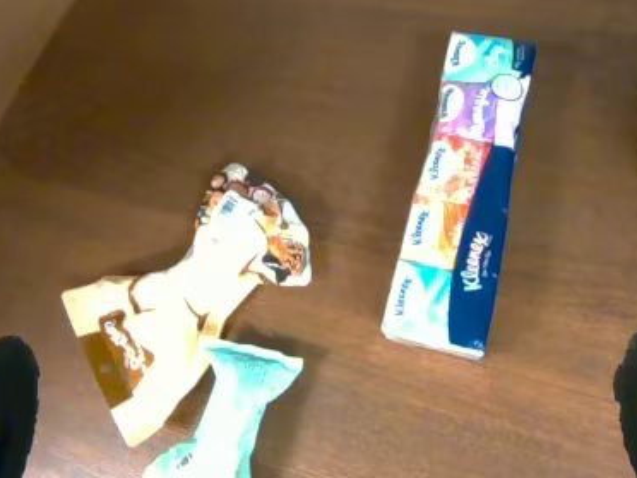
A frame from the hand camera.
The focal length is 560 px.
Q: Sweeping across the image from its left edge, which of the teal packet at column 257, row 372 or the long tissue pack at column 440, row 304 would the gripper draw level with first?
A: the teal packet
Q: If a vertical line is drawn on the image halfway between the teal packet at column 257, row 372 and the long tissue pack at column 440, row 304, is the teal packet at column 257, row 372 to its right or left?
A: left
